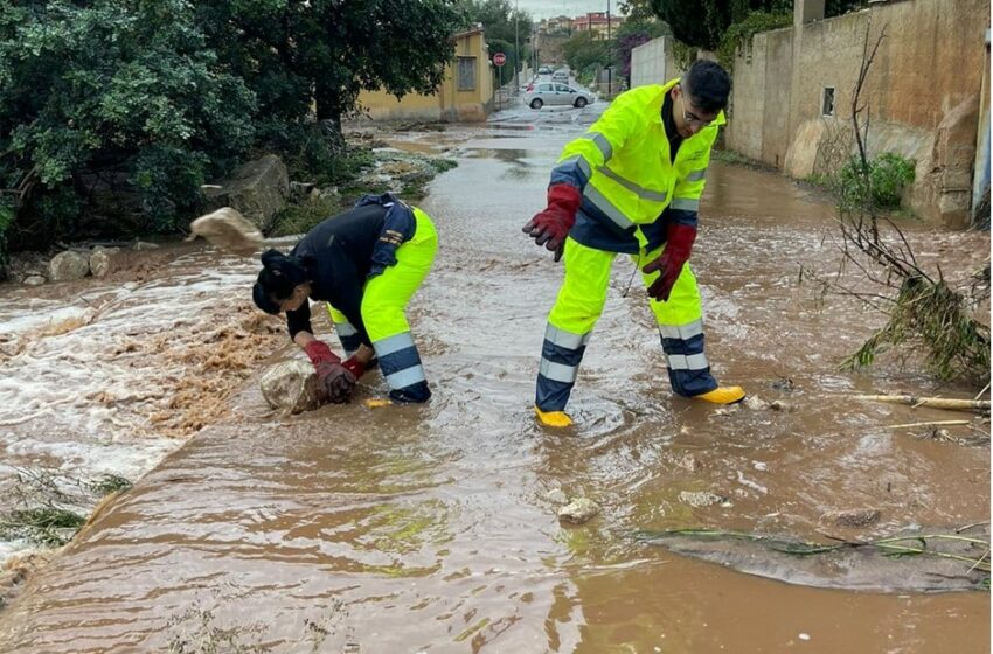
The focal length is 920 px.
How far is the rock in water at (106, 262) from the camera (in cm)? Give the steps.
Edges: (99, 246), (99, 278)
Real size ≈ 29.4 cm
Size in the image = 278 − 246 = 32 px
Distance = focal length × real size / size in the image = 920 × 29.4 / 32 = 845.2 cm
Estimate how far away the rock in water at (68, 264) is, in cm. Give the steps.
Edges: (47, 266), (89, 266)
Real size ≈ 38.4 cm
Size in the image = 89 − 47 = 42 px
Distance = focal length × real size / size in the image = 920 × 38.4 / 42 = 841.1 cm
